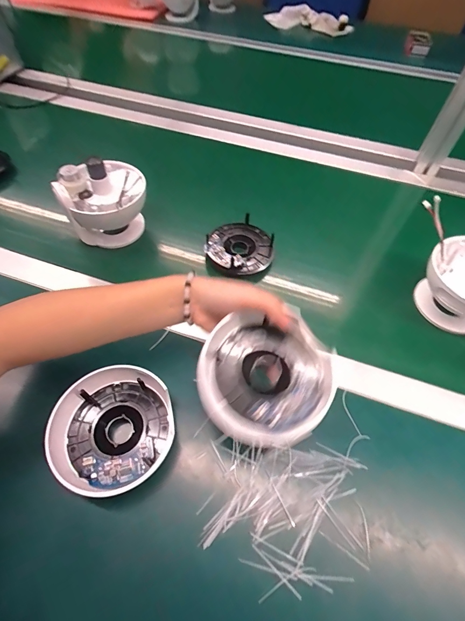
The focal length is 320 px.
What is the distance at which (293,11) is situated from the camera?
44.23 inches

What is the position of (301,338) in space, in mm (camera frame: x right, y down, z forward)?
(66, 26, 303)

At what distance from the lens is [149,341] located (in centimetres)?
38.5

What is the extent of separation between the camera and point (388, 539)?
0.298 metres

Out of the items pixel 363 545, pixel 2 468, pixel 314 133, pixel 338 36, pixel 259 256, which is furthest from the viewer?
pixel 338 36

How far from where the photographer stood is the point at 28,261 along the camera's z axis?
18.12 inches

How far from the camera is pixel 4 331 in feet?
0.931

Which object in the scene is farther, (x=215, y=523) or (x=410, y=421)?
(x=410, y=421)

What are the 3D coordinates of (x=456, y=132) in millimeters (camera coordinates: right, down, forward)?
(388, -309, 551)

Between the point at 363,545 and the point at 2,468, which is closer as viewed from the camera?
the point at 363,545

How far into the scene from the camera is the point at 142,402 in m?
0.339

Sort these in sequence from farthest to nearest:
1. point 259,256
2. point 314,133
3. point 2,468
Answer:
1. point 314,133
2. point 259,256
3. point 2,468

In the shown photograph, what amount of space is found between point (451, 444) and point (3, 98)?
0.993 m

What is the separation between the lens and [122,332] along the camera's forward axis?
319mm

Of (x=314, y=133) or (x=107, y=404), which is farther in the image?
(x=314, y=133)

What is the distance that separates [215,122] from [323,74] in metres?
0.774

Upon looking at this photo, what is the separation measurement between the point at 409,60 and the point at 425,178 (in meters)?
0.680

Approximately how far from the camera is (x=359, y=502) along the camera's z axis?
1.013 feet

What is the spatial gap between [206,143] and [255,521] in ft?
2.163

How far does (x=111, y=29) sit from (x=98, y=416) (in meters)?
1.689

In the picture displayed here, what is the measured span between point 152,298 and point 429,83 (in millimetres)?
1318

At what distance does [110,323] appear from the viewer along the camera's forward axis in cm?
30.8

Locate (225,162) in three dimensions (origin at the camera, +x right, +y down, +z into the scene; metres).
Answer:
(-0.017, -0.336, 0.723)
